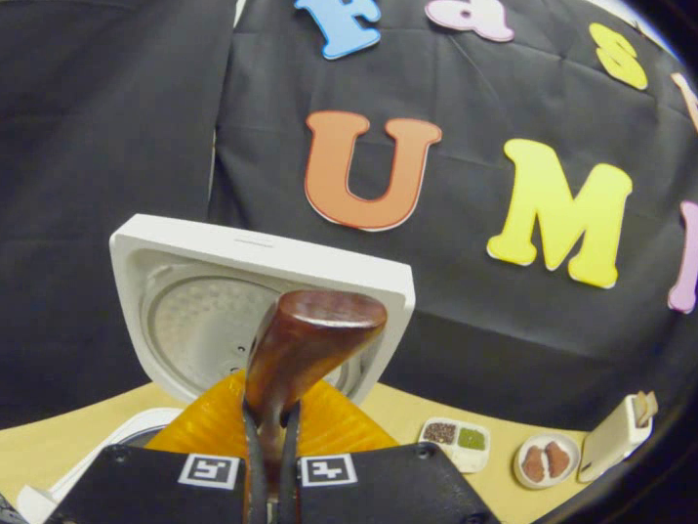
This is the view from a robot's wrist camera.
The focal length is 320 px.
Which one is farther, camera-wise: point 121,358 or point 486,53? I think point 121,358.
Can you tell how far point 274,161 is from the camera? Maybe 73.5cm.
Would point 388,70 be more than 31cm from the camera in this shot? yes
